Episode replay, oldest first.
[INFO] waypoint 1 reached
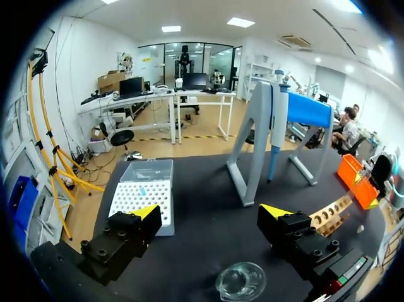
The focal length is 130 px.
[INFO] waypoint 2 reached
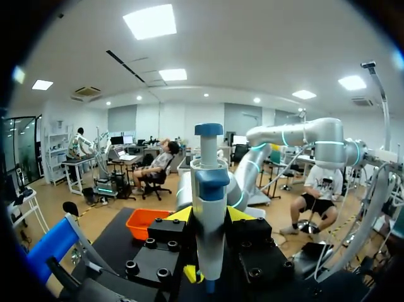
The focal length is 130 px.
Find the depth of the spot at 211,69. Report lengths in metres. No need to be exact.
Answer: Around 2.5 m.
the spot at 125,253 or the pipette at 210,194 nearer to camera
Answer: The pipette at 210,194.
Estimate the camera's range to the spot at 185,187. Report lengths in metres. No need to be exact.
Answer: Around 0.4 m.
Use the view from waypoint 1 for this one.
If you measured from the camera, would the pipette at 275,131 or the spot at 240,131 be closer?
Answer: The pipette at 275,131.
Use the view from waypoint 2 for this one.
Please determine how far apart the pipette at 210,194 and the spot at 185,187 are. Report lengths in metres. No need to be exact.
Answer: Around 0.3 m.
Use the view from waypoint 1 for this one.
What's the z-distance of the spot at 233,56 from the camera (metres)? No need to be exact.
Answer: Around 4.4 m.
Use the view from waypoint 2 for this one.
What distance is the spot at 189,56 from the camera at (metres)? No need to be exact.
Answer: Around 1.9 m.
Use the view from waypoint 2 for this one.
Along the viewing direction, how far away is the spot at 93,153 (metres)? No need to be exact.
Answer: Around 1.9 m.
